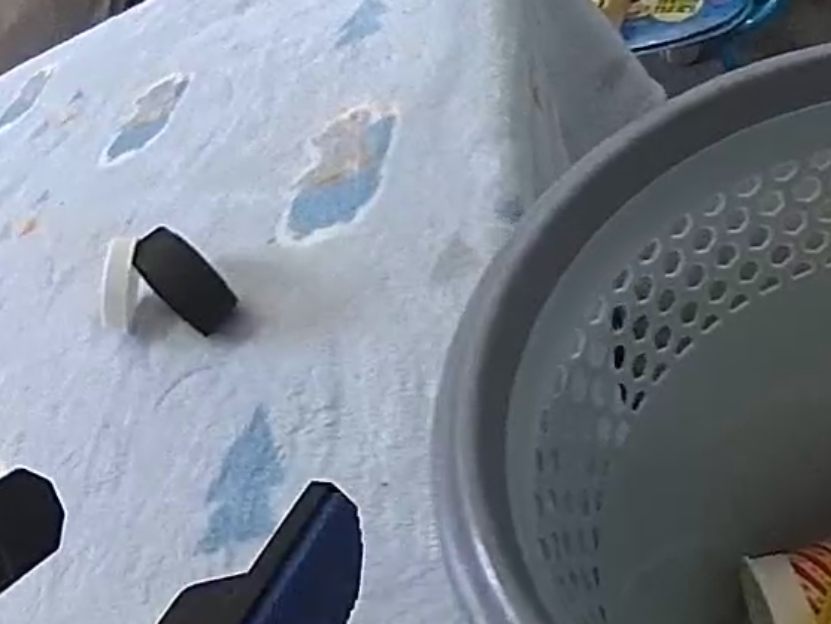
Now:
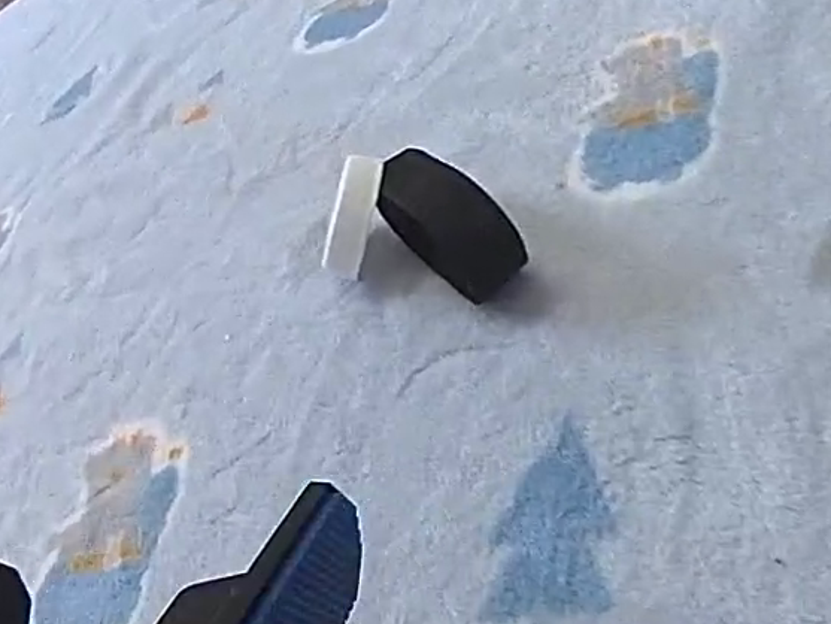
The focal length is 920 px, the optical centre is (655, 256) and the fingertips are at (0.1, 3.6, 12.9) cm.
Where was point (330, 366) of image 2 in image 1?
[111, 398]
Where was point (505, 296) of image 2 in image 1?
[226, 328]
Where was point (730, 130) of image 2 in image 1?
[394, 175]
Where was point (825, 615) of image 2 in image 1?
[414, 519]
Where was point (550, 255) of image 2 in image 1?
[257, 293]
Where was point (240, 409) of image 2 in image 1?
[54, 441]
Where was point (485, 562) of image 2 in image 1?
[201, 515]
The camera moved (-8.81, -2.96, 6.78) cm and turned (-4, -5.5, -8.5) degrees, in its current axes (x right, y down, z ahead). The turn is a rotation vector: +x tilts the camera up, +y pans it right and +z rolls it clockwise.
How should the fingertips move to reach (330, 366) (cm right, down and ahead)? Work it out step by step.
Match in image 1: (111, 398)
Lens distortion: too large to triangulate
Depth by eye ≈ 26.4 cm
Right of the camera ≈ -9.8 cm
Down from the camera ≈ 3.3 cm
Offset = (right, down, depth) - fingertips = (-9.8, 3.3, 26.4) - (0.1, 3.6, 12.9) = (-9.9, -0.3, 13.5) cm
Between the fingers? no
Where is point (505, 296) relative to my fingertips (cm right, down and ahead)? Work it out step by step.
Match in image 1: (226, 328)
Lens distortion: too large to triangulate
Depth by eye ≈ 26.8 cm
Right of the camera = (x - centre x) · depth / focal length = (505 - 655) · 26.8 / 920 = -4.4 cm
Down from the camera = (y - centre y) · depth / focal length = (296 - 256) · 26.8 / 920 = 1.2 cm
Offset = (right, down, depth) - fingertips = (-4.4, 1.2, 26.8) - (0.1, 3.6, 12.9) = (-4.5, -2.4, 13.9) cm
Between the fingers? no
